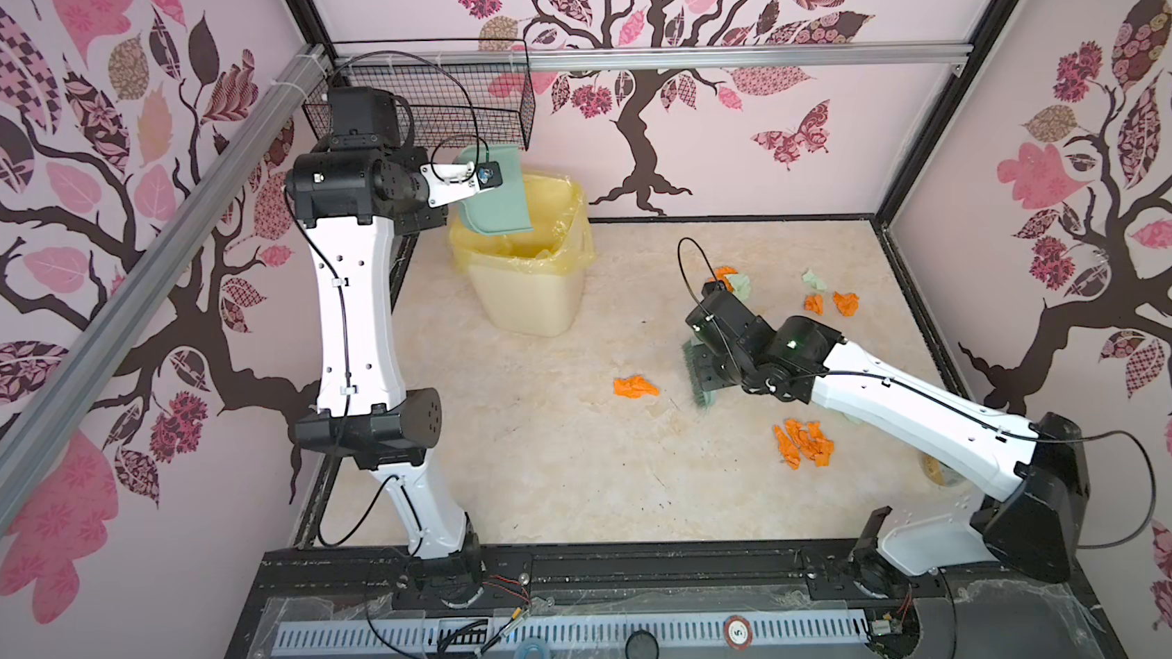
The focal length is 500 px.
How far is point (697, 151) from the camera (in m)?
1.151
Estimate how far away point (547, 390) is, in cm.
96.1
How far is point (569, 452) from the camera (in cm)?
88.8
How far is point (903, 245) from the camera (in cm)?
122.7
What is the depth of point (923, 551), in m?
0.583
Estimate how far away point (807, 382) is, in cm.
51.7
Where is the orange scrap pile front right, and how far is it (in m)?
(795, 441), 0.877 m
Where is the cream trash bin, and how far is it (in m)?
(520, 299), 0.945 m
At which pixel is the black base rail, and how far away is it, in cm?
(820, 575), 75.1 cm
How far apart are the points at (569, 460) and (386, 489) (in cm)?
36.9
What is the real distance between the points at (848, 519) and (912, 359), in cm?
35.3
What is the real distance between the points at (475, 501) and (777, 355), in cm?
59.1
